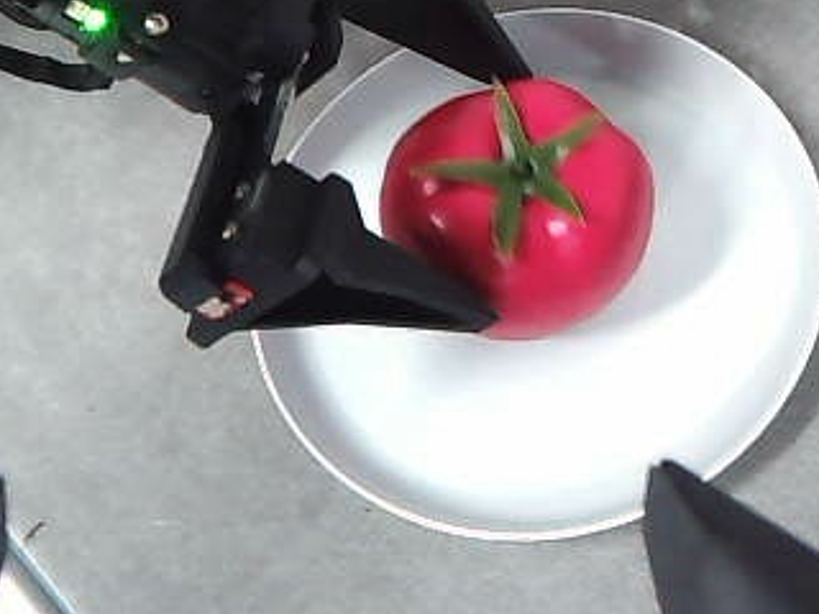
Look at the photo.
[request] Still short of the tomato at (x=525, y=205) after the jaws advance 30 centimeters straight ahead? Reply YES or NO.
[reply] NO.
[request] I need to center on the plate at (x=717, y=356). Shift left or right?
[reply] Right.
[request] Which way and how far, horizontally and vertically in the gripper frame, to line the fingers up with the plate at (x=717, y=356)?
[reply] Right: 12 centimeters, down: 9 centimeters.
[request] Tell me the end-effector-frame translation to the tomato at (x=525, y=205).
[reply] Right: 6 centimeters, down: 4 centimeters, forward: 20 centimeters.
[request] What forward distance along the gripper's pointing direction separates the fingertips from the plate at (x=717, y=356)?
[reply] 21 centimeters.
